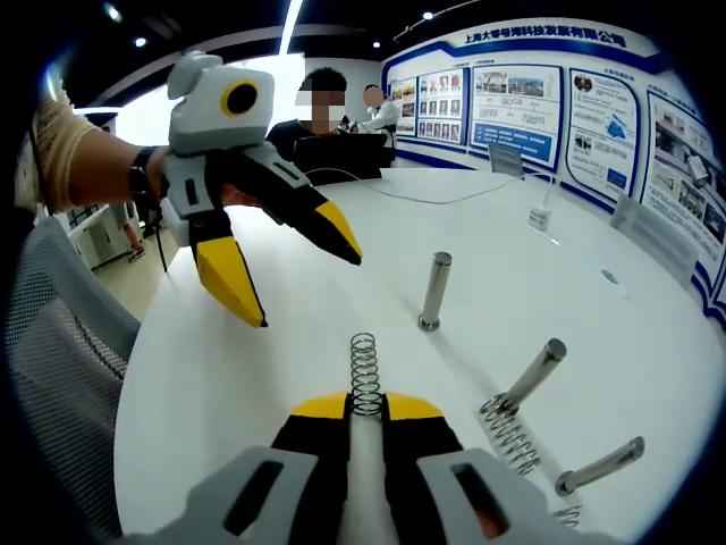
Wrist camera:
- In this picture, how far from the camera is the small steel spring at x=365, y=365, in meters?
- 0.143 meters
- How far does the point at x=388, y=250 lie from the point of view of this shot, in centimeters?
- 26.4 centimeters
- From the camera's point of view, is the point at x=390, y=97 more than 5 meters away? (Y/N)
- N
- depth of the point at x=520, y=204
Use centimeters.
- 46.8 centimeters
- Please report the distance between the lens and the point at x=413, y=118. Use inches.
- 120.2 inches
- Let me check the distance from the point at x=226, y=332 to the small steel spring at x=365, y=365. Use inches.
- 4.4 inches
